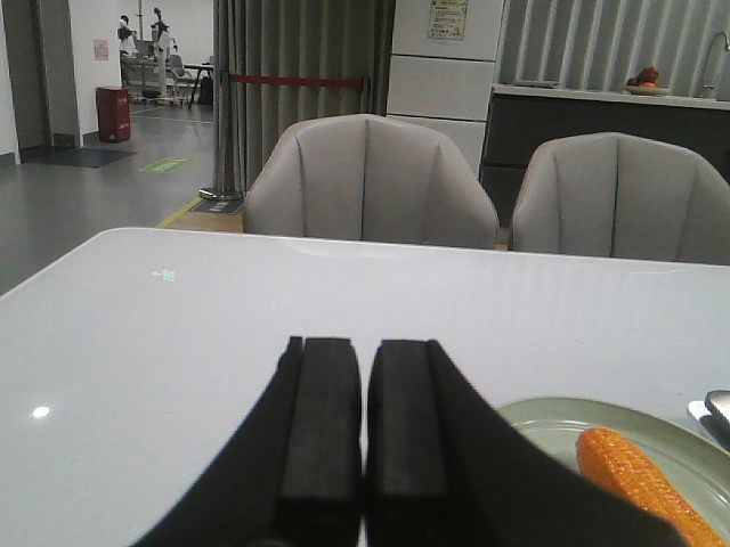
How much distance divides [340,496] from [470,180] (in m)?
1.075

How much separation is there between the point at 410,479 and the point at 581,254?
118.8 centimetres

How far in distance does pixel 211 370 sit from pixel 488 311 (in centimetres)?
32.9

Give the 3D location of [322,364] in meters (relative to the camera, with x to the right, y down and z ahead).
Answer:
(-0.008, 0.021, 0.103)

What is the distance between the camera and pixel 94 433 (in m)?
0.411

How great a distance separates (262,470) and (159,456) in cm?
36.4

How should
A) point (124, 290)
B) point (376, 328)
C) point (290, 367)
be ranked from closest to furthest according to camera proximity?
point (290, 367), point (376, 328), point (124, 290)

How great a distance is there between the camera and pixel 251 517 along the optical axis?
0.213 feet

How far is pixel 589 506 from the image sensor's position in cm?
6.6

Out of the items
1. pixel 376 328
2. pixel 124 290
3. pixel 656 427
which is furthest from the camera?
pixel 124 290

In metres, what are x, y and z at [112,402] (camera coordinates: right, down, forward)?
(-0.202, 0.123, 0.448)

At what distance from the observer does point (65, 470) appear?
374 millimetres

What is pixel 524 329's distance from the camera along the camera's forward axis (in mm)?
624

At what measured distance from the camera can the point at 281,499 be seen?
71mm

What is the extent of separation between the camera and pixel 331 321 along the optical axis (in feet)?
2.007

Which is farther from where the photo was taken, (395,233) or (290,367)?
(395,233)

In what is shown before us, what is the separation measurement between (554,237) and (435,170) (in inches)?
11.12

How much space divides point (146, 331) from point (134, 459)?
0.198 meters

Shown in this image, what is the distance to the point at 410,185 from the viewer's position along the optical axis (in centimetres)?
114.6

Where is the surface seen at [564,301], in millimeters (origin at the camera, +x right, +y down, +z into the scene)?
(251, 67, 711)

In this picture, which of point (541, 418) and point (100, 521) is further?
point (541, 418)

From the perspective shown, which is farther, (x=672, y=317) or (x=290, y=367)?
(x=672, y=317)

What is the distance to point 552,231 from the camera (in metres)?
1.142
